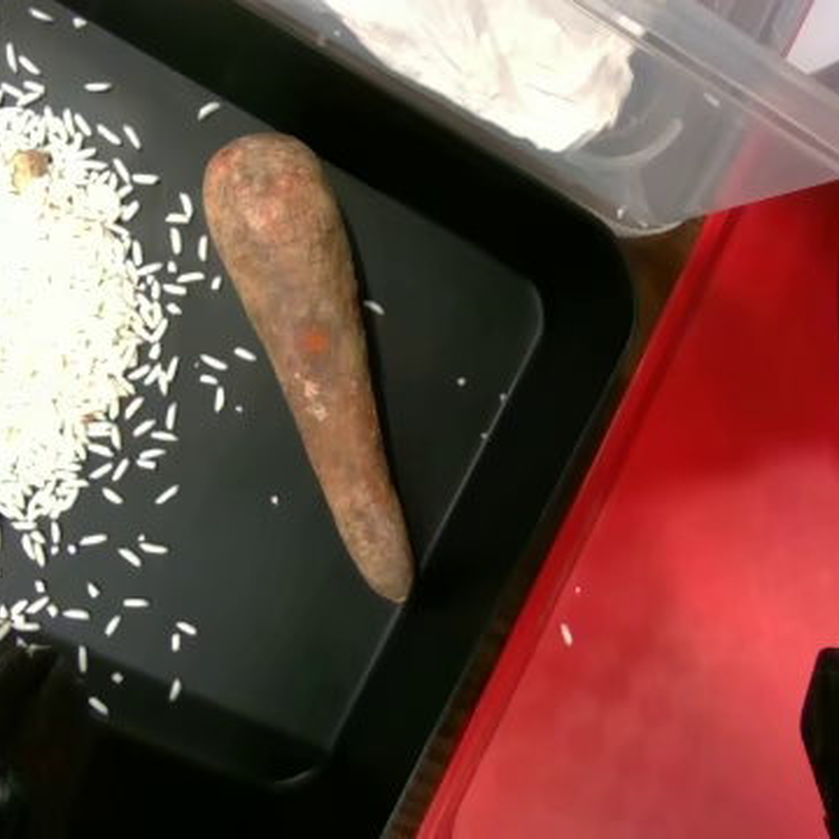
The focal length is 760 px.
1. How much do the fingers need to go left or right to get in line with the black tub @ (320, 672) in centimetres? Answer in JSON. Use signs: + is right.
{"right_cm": -3.4}
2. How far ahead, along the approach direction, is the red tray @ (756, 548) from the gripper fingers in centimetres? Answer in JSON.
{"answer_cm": 13.0}
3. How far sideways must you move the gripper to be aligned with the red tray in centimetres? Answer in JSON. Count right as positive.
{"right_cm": 10.2}
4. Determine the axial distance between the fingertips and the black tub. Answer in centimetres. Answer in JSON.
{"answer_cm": 9.1}
